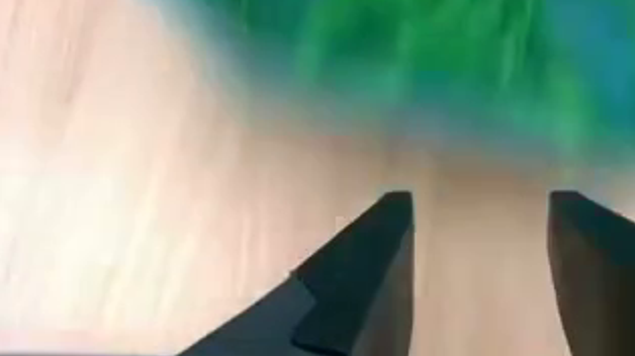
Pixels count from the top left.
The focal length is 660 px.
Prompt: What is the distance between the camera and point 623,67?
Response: 7 inches

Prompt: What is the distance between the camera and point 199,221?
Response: 7 inches

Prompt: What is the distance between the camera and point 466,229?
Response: 7 inches

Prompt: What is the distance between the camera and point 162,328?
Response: 6 inches

